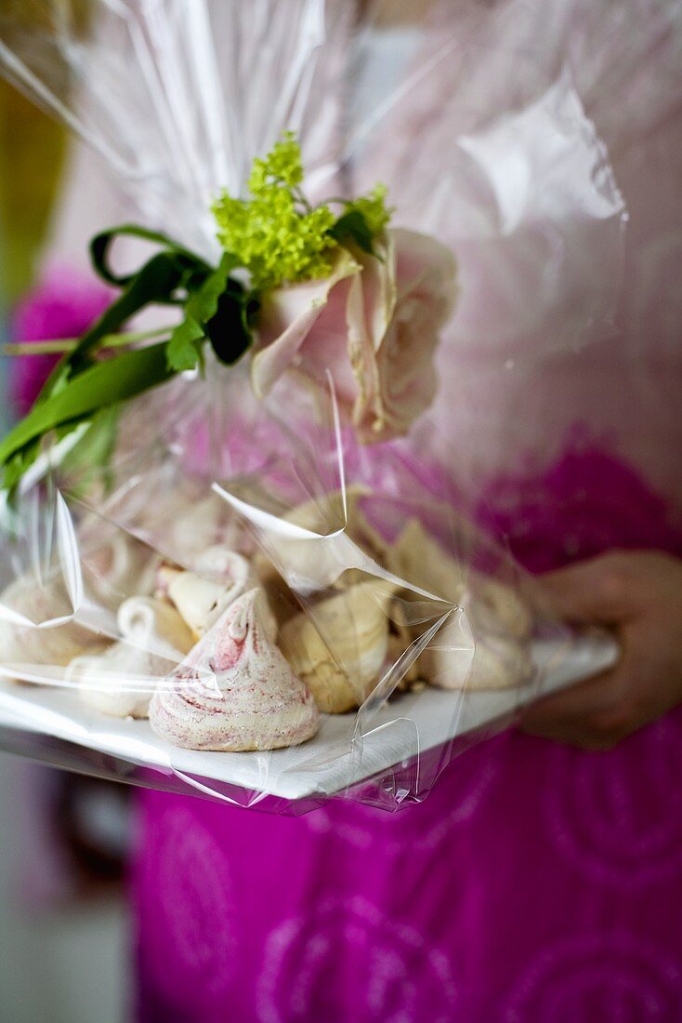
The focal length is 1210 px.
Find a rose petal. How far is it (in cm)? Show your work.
Pixel: (292, 323)
Edge pixels: (252, 385), (344, 248)
Span in pixels = √((344 - 252)² + (385 - 248)²) = 165 px
Actual span ≈ 5.5 cm
Depth = focal length × actual span / span in pixels = 1210 × 5.5 / 165 = 40.3 cm
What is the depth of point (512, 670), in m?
0.434
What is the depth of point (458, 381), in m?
0.585
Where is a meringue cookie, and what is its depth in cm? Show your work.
Pixel: (235, 689)
Edge pixels: (155, 730), (286, 663)
Span in pixels = √((286 - 155)² + (730 - 663)²) = 147 px
Actual span ≈ 4.5 cm
Depth = focal length × actual span / span in pixels = 1210 × 4.5 / 147 = 37.0 cm
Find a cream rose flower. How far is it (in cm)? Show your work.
Pixel: (364, 330)
Edge pixels: (260, 396), (454, 263)
Span in pixels = √((454 - 260)² + (396 - 263)²) = 235 px
Actual span ≈ 8.2 cm
Depth = focal length × actual span / span in pixels = 1210 × 8.2 / 235 = 42.2 cm
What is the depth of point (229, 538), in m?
0.421
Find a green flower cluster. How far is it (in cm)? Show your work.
Pixel: (291, 222)
Edge pixels: (216, 222), (388, 220)
Span in pixels = √((388 - 216)² + (222 - 220)²) = 172 px
Actual span ≈ 5.8 cm
Depth = focal length × actual span / span in pixels = 1210 × 5.8 / 172 = 40.8 cm
